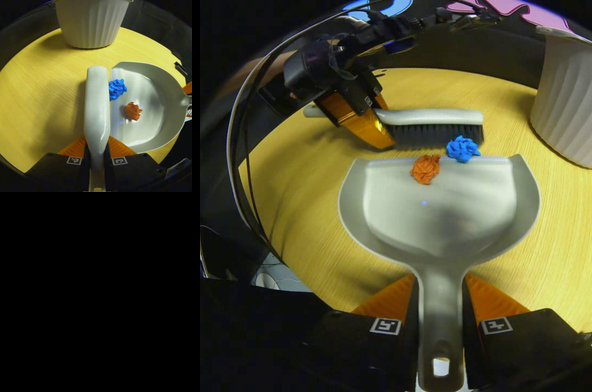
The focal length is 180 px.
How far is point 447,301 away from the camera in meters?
0.087

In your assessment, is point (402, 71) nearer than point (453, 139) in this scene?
No

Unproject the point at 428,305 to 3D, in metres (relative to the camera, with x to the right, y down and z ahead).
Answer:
(0.015, 0.078, 0.087)

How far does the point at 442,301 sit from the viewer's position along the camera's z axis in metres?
0.087

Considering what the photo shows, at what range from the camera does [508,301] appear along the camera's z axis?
0.231 feet

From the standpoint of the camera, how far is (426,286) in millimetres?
101

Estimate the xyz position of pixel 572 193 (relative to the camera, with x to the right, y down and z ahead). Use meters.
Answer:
(0.230, -0.006, 0.141)

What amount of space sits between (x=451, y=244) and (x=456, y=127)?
15.7 cm

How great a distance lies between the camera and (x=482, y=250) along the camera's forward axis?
0.454 feet

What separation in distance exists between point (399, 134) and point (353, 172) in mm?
80

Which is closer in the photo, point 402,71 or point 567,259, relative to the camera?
point 567,259

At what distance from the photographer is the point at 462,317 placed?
0.230ft

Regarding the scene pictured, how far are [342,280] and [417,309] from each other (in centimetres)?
12.6

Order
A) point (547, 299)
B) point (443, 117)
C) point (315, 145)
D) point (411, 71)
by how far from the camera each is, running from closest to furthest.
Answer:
1. point (547, 299)
2. point (443, 117)
3. point (315, 145)
4. point (411, 71)

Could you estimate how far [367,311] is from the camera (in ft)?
0.272

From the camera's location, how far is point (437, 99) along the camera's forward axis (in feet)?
1.023

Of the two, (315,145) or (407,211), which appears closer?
(407,211)

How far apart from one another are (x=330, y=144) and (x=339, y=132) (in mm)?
38

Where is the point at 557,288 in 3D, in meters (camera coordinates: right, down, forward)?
(0.161, 0.115, 0.097)

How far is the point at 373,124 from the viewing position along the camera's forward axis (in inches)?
7.53

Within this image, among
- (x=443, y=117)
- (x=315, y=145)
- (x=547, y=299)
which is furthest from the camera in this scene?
(x=315, y=145)

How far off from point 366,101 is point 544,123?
9.45 inches

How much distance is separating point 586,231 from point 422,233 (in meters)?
0.211
